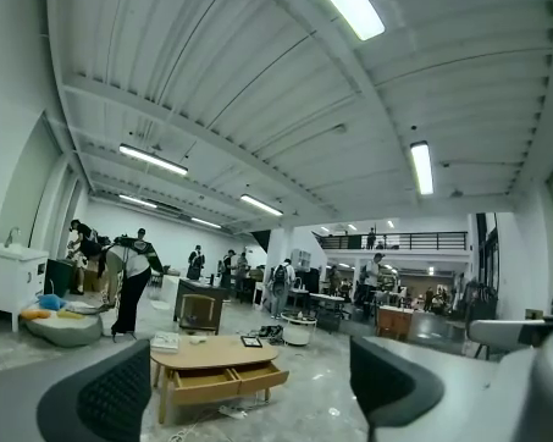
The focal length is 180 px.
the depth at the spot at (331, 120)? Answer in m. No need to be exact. 2.10 m.
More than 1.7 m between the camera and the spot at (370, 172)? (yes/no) Yes.
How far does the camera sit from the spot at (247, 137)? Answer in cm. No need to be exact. 257 cm.
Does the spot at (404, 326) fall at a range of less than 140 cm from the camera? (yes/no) No.
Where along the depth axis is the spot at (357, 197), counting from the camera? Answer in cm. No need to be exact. 383 cm.
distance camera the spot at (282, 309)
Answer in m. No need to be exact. 4.34 m.
